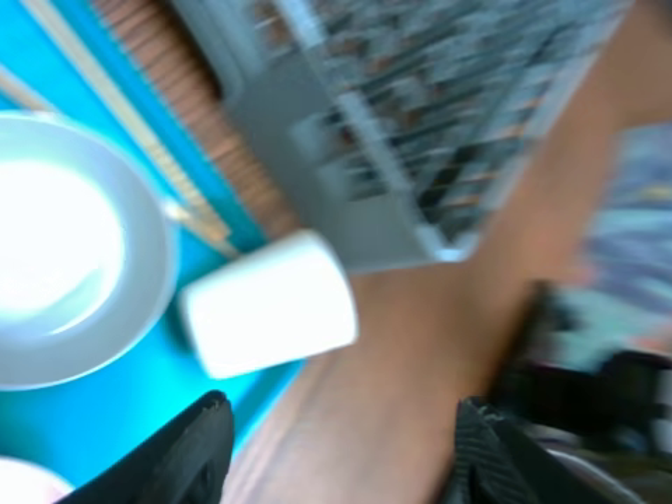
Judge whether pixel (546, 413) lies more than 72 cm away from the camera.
no

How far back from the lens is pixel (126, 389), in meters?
0.263 m

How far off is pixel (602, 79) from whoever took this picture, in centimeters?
73.0 cm

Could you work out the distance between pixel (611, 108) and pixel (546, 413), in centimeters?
57.9 cm

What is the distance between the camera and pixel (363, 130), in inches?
10.1 in

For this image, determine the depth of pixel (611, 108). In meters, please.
0.754 m

